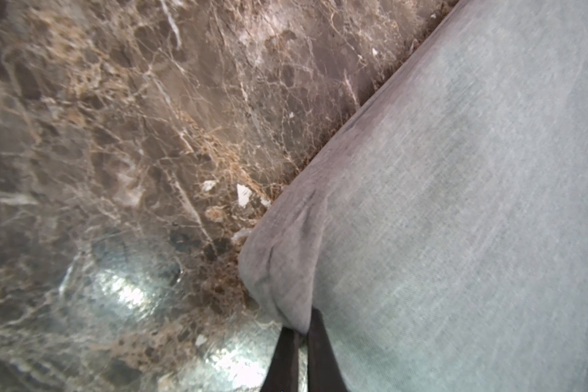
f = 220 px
How far past the fingertips, in the pointing direction, is the grey cloth at (471, 204)?
1) 4 cm 2) 9 cm
1
Which vertical way does the arm shift, in its camera's picture, to aim straight at the grey cloth at (471, 204)?
1) down 2) up
2
Which direction, left or right, aligns the end effector with the grey cloth at (471, 204)?
1) right 2) left
1
